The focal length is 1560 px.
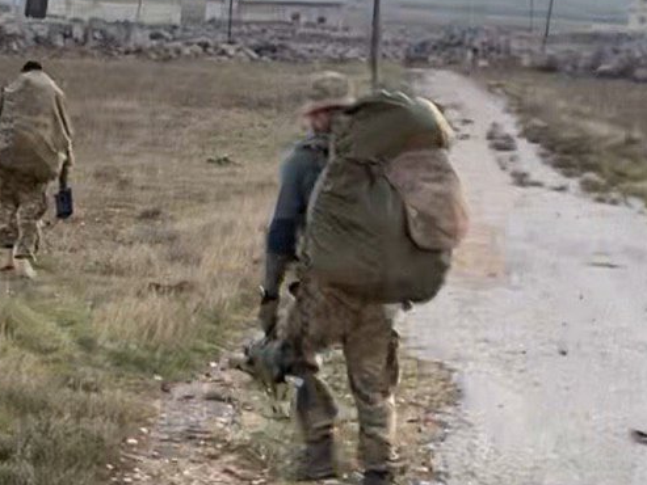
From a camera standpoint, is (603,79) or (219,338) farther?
(603,79)

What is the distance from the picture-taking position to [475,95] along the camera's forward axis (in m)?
50.2

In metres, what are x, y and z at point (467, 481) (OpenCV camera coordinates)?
(0.63, 1.05, 7.01)

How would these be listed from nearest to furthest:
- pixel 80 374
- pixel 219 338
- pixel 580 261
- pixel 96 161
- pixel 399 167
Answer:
pixel 399 167, pixel 80 374, pixel 219 338, pixel 580 261, pixel 96 161

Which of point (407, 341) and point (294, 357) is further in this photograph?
point (407, 341)

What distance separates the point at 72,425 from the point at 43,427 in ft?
0.51

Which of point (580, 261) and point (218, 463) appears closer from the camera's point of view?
point (218, 463)

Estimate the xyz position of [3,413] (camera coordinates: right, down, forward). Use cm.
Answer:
(-147, 79, 709)

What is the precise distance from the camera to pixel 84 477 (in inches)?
251

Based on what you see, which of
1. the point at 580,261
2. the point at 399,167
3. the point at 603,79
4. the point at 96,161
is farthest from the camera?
the point at 603,79

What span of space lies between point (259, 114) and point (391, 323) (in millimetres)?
32448

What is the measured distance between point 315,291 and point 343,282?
225 mm

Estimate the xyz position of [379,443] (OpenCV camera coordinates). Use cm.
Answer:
(22, 80, 629)

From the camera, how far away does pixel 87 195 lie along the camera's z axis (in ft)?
60.1

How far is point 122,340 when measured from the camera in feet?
30.7

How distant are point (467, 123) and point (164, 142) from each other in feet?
31.4

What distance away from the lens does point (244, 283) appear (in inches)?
464

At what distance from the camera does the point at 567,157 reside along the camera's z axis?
27096 mm

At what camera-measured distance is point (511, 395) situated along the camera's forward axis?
883 centimetres

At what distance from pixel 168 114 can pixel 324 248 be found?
99.9ft

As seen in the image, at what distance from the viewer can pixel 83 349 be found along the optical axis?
9.09 meters

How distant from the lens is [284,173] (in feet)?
22.1

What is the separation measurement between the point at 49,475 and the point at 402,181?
185 centimetres
